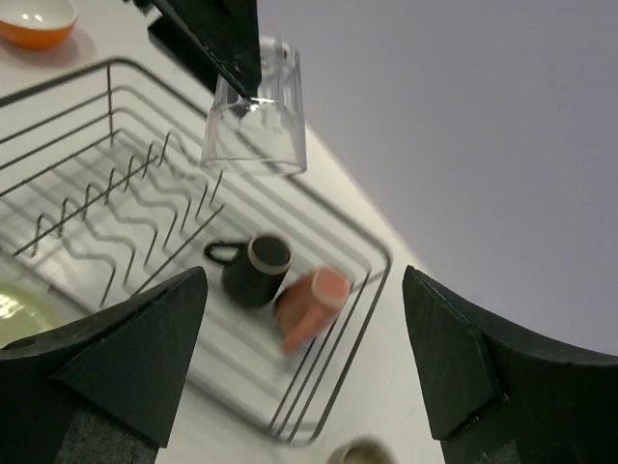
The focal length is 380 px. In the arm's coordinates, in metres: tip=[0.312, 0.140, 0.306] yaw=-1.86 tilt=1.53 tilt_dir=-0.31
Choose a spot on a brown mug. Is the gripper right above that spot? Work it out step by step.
Brown mug: pixel (307, 306)
Spot straight below the gripper: (181, 418)
Offset right in the picture ≈ 0.092 m
Offset up in the picture ≈ 0.100 m
Picture right, in the arm's axes = (cos(yaw), sin(yaw)) = (cos(-1.86), sin(-1.86)) = (-0.285, -0.958)
Picture up, in the arm's axes = (-sin(yaw), cos(yaw)) = (0.958, -0.285)
Move = offset right × picture right + offset up × picture up = 0.092 × (-0.285, -0.958) + 0.100 × (0.958, -0.285) = (0.070, -0.117) m
Target = tip + move = (0.312, 0.140) + (0.070, -0.117) = (0.382, 0.023) m
Distance to move = √(0.070² + (-0.117)²) = 0.136 m
Lined up (within 0.02 m)? 0.136 ≥ 0.02, so no
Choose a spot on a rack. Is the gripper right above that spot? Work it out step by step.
Rack: pixel (112, 207)
Spot straight below the gripper: (181, 418)
Offset right in the picture ≈ -0.129 m
Offset up in the picture ≈ 0.219 m
Picture right, in the arm's axes = (cos(yaw), sin(yaw)) = (cos(-1.86), sin(-1.86)) = (-0.285, -0.958)
Picture up, in the arm's axes = (-sin(yaw), cos(yaw)) = (0.958, -0.285)
Move = offset right × picture right + offset up × picture up = -0.129 × (-0.285, -0.958) + 0.219 × (0.958, -0.285) = (0.247, 0.061) m
Target = tip + move = (0.312, 0.140) + (0.247, 0.061) = (0.559, 0.201) m
Distance to move = √(0.247² + 0.061²) = 0.254 m
Lined up (within 0.02 m)? 0.254 ≥ 0.02, so no
